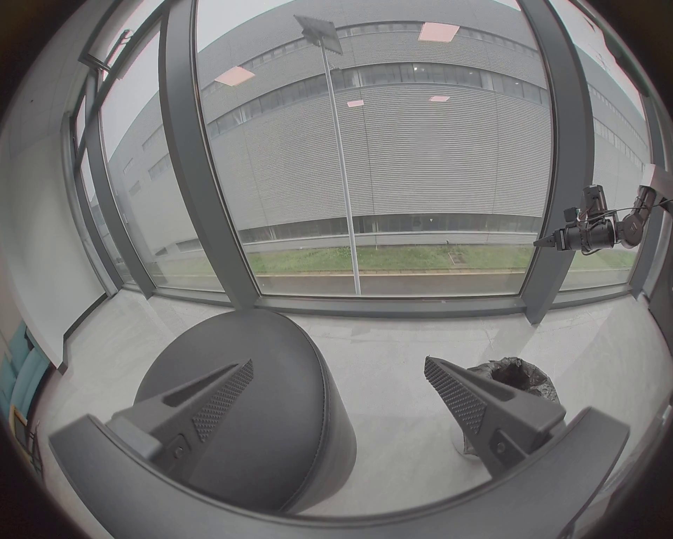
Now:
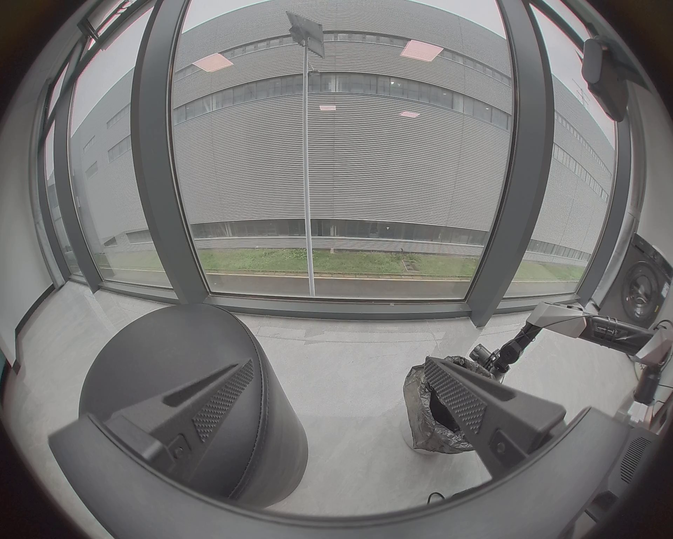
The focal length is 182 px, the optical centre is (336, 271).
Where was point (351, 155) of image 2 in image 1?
[387, 148]
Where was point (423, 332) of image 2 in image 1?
[475, 329]
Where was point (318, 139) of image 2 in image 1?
[351, 136]
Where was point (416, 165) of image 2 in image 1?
[455, 151]
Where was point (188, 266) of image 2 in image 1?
[236, 271]
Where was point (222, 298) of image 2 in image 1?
[272, 300]
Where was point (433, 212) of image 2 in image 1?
[478, 199]
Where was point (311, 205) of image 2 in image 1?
[352, 202]
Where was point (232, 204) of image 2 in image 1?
[274, 209]
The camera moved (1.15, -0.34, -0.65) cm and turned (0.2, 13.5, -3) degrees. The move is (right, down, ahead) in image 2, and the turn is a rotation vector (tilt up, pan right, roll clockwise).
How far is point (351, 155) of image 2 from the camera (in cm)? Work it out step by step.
In image 1: (387, 148)
Lens distortion: too large to triangulate
Depth by eye ≈ 56.4 cm
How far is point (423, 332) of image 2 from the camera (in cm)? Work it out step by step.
In image 1: (475, 329)
Lens distortion: too large to triangulate
Depth by eye ≈ 75.5 cm
